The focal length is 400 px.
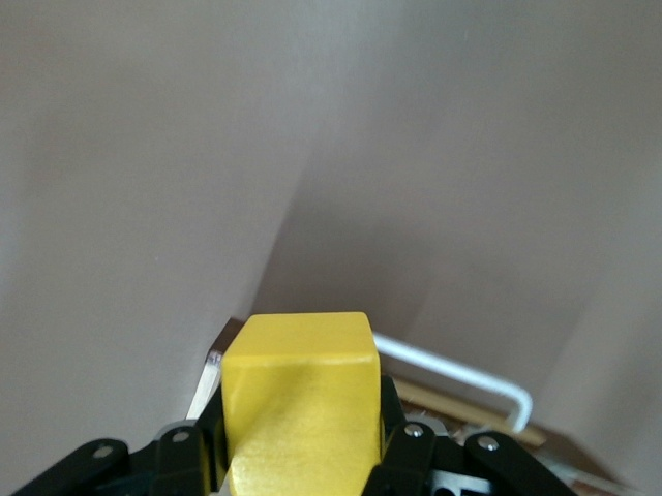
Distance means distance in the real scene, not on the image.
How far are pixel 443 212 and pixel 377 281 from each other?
102 millimetres

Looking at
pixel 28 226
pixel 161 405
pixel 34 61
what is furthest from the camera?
pixel 161 405

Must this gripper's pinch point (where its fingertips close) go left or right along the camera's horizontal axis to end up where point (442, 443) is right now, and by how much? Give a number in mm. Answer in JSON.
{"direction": "right", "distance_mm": 42}

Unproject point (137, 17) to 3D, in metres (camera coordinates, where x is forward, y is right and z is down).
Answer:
(0.377, -0.187, -0.222)

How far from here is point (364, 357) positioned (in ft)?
0.409

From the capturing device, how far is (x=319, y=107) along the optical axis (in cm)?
40.0

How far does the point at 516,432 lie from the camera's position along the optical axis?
0.308 meters

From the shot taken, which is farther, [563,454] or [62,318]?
[62,318]

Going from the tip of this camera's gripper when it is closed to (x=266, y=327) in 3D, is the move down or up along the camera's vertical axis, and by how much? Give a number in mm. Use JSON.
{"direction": "up", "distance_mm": 30}

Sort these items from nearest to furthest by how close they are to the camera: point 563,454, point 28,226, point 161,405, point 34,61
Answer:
point 563,454 < point 34,61 < point 28,226 < point 161,405

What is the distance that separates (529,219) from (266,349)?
1.263ft

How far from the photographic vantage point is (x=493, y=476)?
9.5cm

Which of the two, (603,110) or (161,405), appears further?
(161,405)

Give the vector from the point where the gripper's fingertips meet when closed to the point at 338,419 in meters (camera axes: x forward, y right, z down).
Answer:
(-0.038, 0.012, -0.006)

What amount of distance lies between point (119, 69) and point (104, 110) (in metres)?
0.041

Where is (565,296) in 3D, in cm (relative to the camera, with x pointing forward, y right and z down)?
(44.8, 26.1, 5.2)

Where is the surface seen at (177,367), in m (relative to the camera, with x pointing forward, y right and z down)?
(0.444, -0.174, 0.131)

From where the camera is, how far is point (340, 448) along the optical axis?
12.7cm

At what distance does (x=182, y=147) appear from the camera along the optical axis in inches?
15.80

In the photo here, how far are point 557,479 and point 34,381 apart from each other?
0.525m

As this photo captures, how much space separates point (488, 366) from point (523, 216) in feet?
0.577

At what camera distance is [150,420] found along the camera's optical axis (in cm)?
45.4

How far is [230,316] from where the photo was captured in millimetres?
436

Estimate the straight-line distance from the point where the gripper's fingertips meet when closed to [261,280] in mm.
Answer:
276

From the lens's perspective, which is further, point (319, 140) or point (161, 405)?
point (161, 405)

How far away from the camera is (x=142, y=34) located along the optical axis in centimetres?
38.0

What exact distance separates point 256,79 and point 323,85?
6.6 cm
